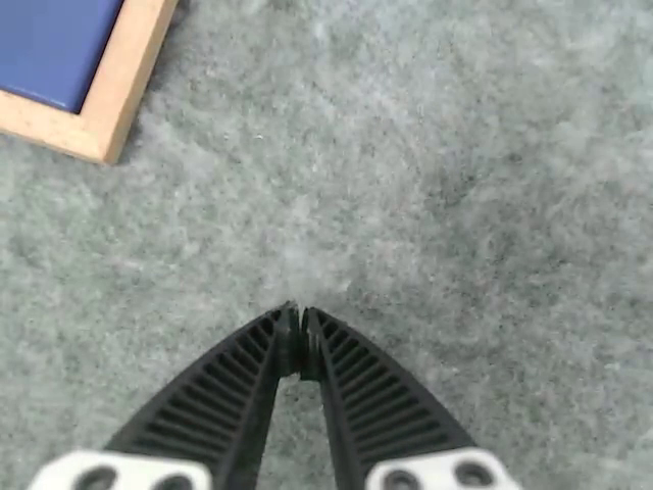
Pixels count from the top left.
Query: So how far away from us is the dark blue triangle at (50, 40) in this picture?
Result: 12.5 cm.
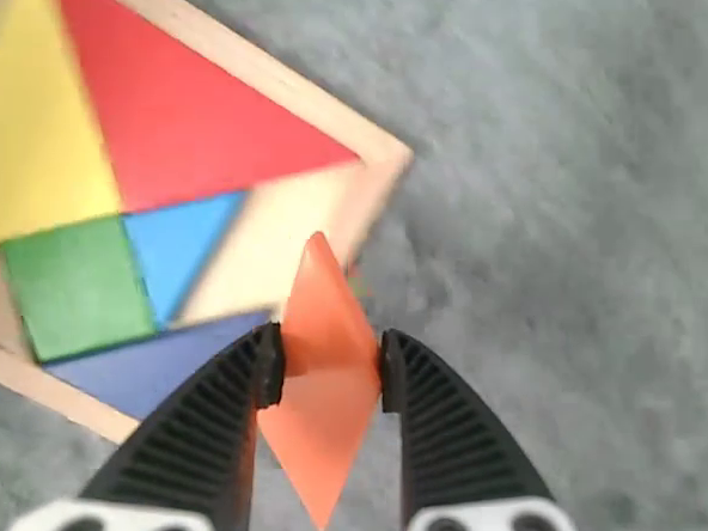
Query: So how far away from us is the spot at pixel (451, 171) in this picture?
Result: 16.9 cm.
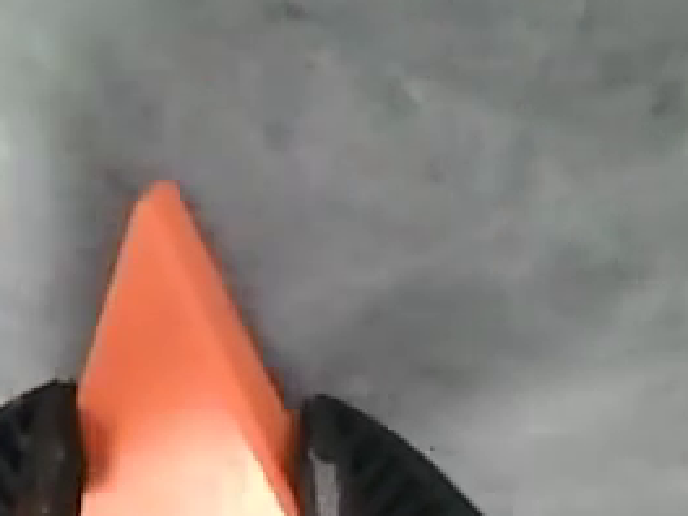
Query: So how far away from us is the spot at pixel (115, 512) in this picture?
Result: 12.4 cm.
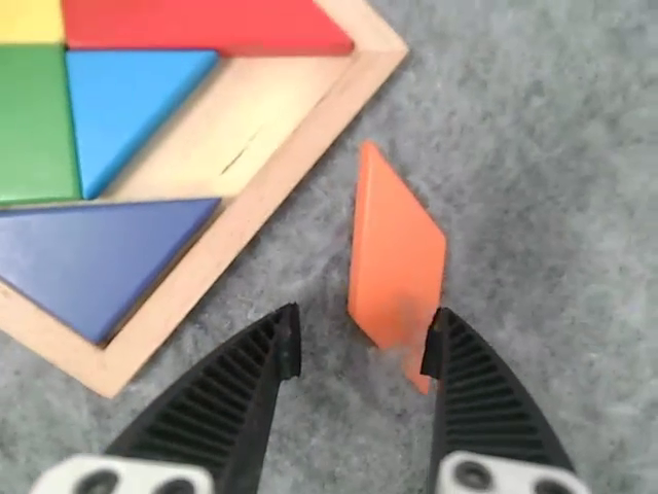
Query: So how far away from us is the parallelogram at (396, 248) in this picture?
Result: 13.5 cm.
